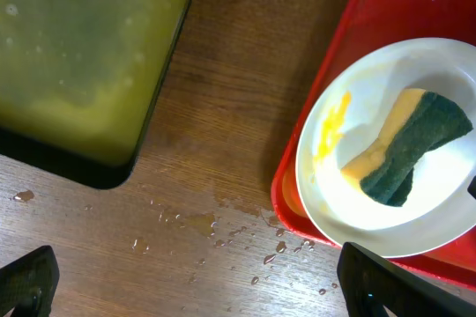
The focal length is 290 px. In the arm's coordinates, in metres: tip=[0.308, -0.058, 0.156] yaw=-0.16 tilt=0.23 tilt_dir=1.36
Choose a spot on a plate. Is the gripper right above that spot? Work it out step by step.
Plate: pixel (431, 64)
Going straight down, the gripper lands at: (196, 155)
Error right in the image: about 0.193 m
Error up in the image: about 0.081 m
Image right, in the arm's axes = (cos(yaw), sin(yaw)) = (cos(-0.16), sin(-0.16)) = (0.987, -0.159)
Image up, in the arm's axes = (-sin(yaw), cos(yaw)) = (0.159, 0.987)
Move = error right * image right + error up * image up = 0.193 * (0.987, -0.159) + 0.081 * (0.159, 0.987) = (0.203, 0.049) m
New position = tip + move = (0.308, -0.058) + (0.203, 0.049) = (0.511, -0.009) m
Length of the move = sqrt(0.203^2 + 0.049^2) = 0.209 m
Lined up (within 0.02 m)? 0.209 >= 0.02, so no
